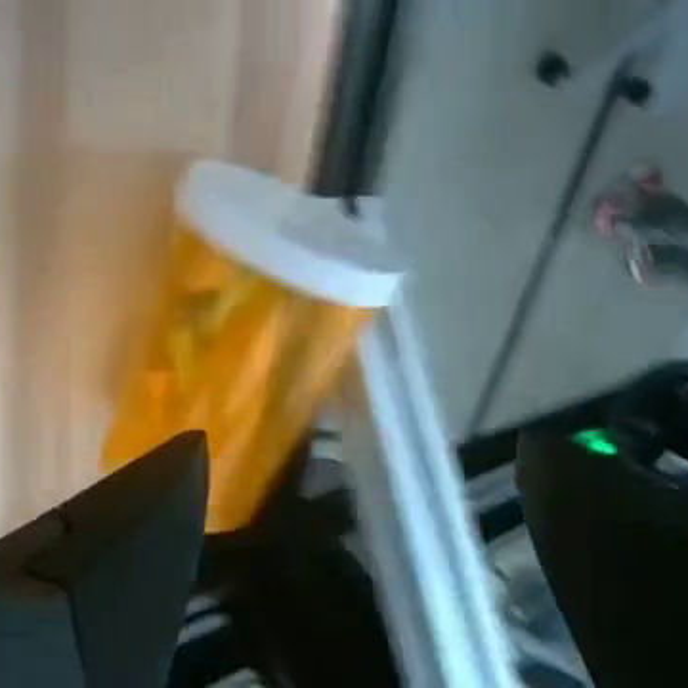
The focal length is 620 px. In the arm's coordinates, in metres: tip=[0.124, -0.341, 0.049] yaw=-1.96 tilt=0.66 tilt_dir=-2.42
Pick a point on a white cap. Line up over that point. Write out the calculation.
White cap: pixel (283, 230)
Going straight down, the gripper lands at: (270, 362)
Gap right in the picture ≈ 0.009 m
Gap up in the picture ≈ 0.026 m
Picture right, in the arm's axes = (cos(yaw), sin(yaw)) = (cos(-1.96), sin(-1.96)) = (-0.379, -0.925)
Picture up, in the arm's axes = (-sin(yaw), cos(yaw)) = (0.925, -0.379)
Move = gap right × picture right + gap up × picture up = 0.009 × (-0.379, -0.925) + 0.026 × (0.925, -0.379) = (0.021, -0.018) m
Target = tip + move = (0.124, -0.341) + (0.021, -0.018) = (0.145, -0.359) m
Length of the move = √(0.021² + (-0.018)²) = 0.028 m
Already lined up (within 0.02 m)? 0.028 ≥ 0.02, so no
